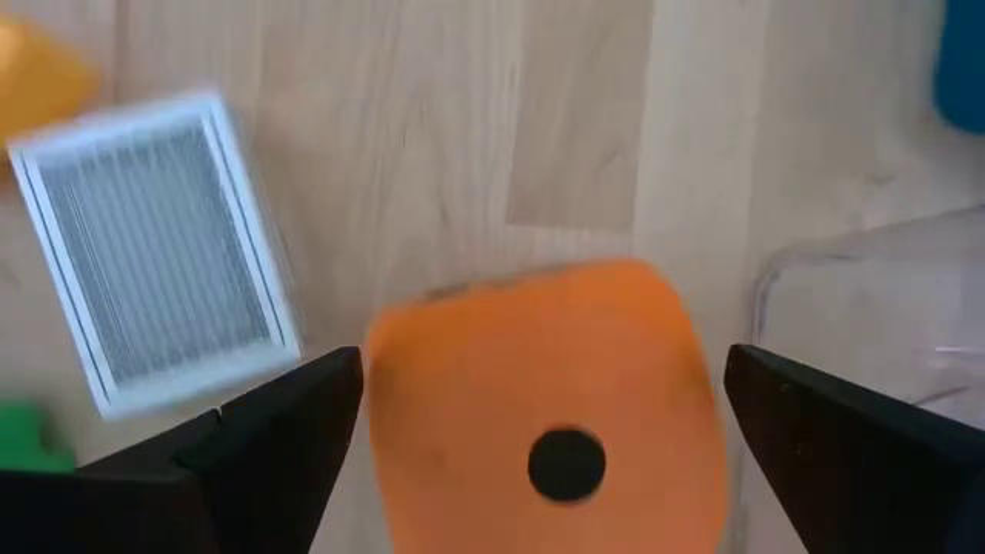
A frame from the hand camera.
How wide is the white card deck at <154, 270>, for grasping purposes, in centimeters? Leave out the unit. 6.5
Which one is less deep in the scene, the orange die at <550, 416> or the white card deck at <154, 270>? orange die
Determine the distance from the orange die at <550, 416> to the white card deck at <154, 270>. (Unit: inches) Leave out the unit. 5.2
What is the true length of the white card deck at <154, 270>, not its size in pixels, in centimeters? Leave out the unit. 9.3
